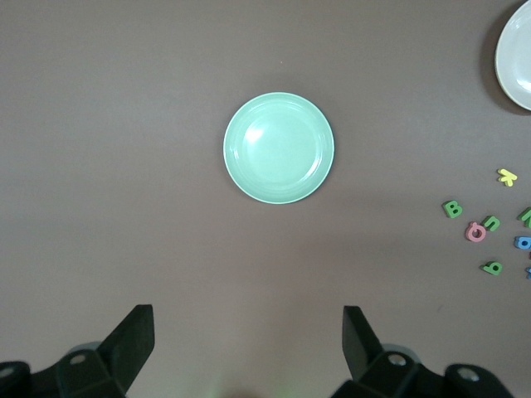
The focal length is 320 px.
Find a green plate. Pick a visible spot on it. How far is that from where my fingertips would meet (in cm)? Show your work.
Where the fingertips would meet: pixel (248, 324), depth ~ 16.4 cm
Green plate: pixel (279, 138), depth ~ 60.0 cm
Ahead = object depth - fingertip depth = 60.0 - 16.4 = 43.6 cm
Right of the fingertips ~ 3.1 cm
Down from the fingertips ~ -18.1 cm
Distance = sqrt(ahead**2 + right**2 + down**2) = sqrt(43.6**2 + 3.1**2 + (-18.1)**2) = 47.3 cm
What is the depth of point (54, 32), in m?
0.591
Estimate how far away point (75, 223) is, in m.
0.646
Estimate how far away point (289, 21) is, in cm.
57.0
